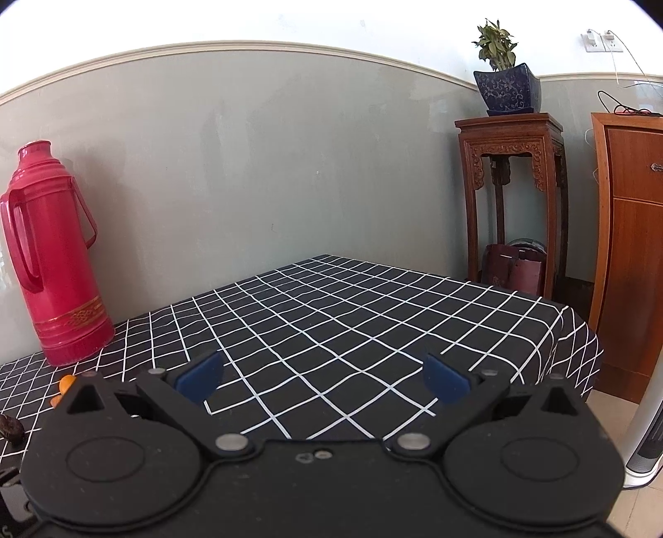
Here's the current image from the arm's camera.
The distance between the camera and the point at [78, 367] comes out to 0.332 m.
The point at [292, 181] is at a depth of 0.664 m.
The z-distance from the camera to the point at [122, 80] is 0.418 m.
The estimated depth of the point at [213, 190] from the camera is 0.573 m.
The scene depth at the point at [210, 83] is 0.521 m.
The point at [296, 79] sits 0.619 m from the camera.
Measured from the camera, the point at [344, 238] is 0.763 m away.
